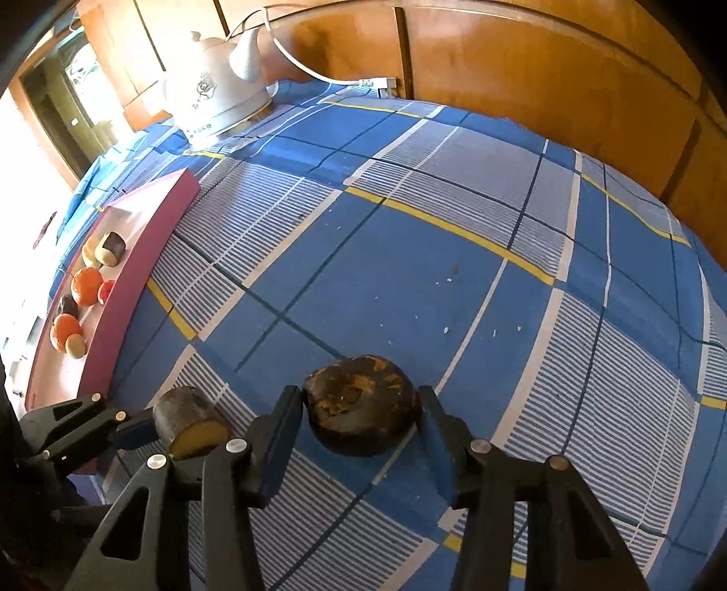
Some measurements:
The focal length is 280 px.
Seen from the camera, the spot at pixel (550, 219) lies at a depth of 165 mm.
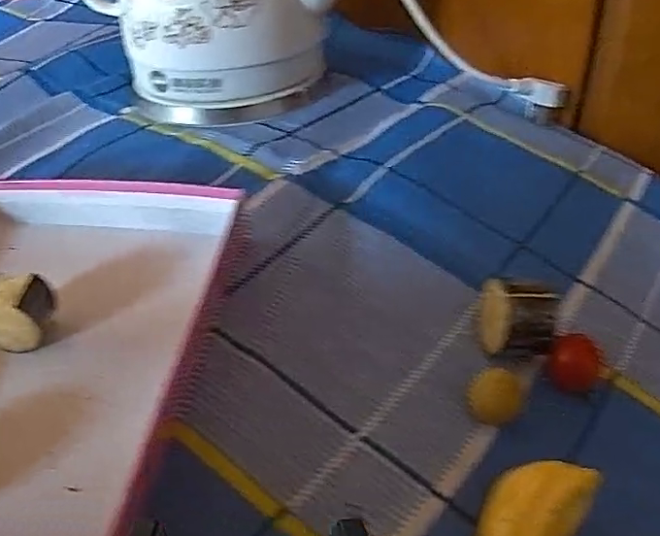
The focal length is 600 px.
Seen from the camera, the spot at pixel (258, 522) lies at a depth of 201 mm.
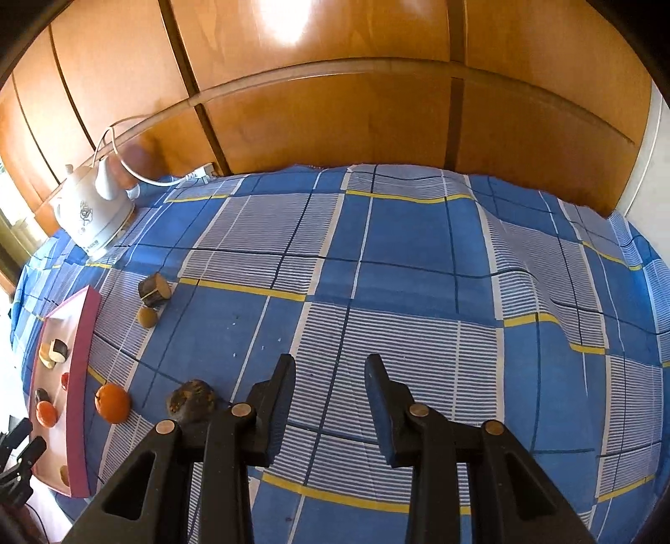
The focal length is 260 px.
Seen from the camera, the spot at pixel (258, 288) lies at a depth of 246 mm.
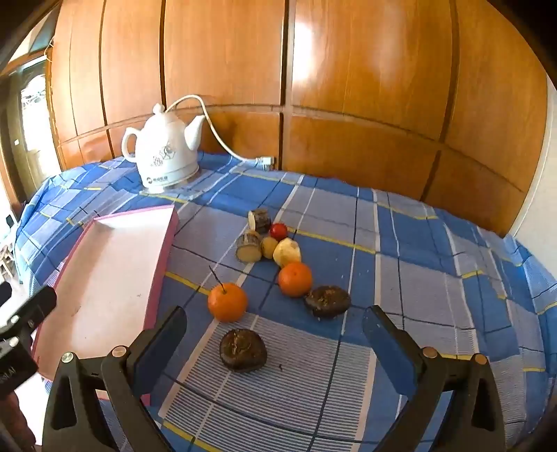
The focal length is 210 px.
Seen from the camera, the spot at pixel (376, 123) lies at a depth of 387 mm.
